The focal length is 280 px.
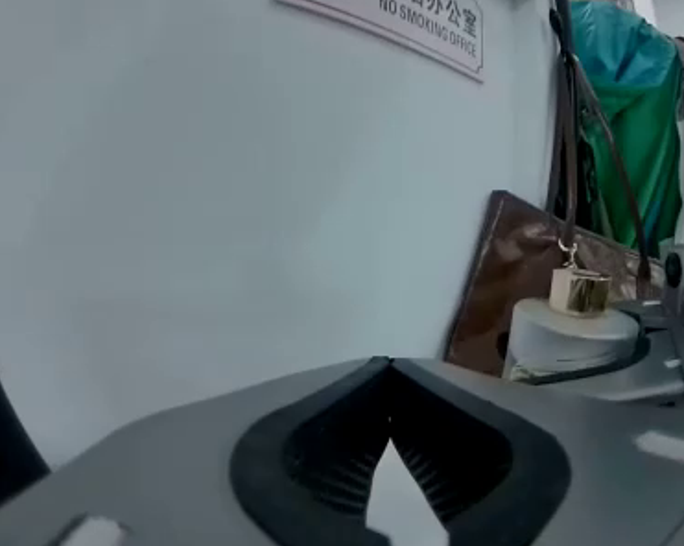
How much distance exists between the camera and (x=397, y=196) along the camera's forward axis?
244mm

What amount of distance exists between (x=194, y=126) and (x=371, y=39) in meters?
0.163

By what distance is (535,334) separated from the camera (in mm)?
109

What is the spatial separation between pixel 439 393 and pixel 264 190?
0.169 metres

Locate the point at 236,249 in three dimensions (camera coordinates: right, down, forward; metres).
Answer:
(-0.075, -0.015, 0.195)

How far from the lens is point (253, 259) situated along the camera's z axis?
0.662 ft

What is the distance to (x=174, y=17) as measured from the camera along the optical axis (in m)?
0.126

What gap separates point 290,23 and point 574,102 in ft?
1.283

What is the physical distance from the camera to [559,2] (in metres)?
0.223

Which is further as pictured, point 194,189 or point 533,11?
point 533,11

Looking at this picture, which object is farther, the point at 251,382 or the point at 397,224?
the point at 397,224

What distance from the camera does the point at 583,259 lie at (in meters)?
0.267

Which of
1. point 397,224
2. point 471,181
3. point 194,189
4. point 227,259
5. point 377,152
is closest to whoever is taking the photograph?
point 194,189

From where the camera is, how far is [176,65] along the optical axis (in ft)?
0.457

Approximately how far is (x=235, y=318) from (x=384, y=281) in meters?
0.134

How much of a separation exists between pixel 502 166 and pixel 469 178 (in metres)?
0.072

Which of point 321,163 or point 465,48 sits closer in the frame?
point 321,163

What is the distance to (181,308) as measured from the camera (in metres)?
0.187

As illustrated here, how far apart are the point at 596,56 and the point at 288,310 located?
0.588 meters

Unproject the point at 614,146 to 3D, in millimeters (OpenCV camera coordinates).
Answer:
(366, -160, 243)

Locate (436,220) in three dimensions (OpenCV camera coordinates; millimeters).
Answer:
(97, -54, 273)

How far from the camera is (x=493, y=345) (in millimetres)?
292

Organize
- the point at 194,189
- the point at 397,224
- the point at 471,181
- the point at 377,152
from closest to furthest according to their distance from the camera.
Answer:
the point at 194,189 → the point at 377,152 → the point at 397,224 → the point at 471,181
